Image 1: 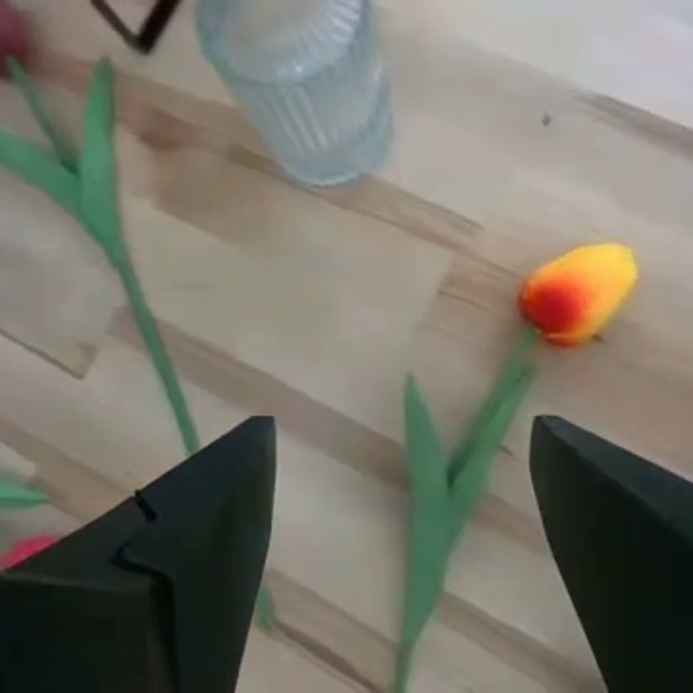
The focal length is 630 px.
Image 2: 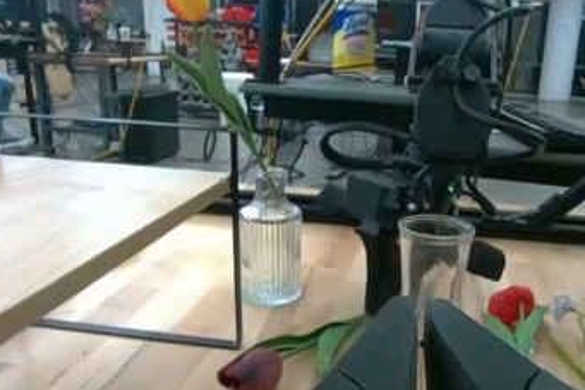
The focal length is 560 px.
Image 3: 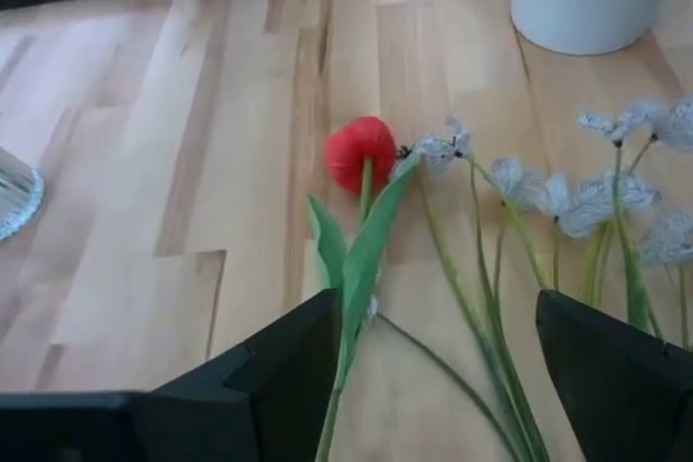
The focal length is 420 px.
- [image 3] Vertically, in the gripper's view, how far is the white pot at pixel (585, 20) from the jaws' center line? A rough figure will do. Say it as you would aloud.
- ninety-two millimetres up
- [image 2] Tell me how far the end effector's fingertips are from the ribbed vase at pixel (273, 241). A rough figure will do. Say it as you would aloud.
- four hundred sixteen millimetres
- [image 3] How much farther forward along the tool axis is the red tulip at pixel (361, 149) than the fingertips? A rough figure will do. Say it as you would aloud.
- one hundred eighteen millimetres
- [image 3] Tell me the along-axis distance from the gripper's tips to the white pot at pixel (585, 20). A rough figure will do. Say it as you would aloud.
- one hundred seventy-five millimetres
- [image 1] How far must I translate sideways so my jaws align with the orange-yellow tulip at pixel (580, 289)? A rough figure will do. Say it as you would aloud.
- seventy-five millimetres right
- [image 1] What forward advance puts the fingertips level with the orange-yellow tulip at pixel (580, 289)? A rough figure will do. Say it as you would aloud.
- one hundred thirty-seven millimetres
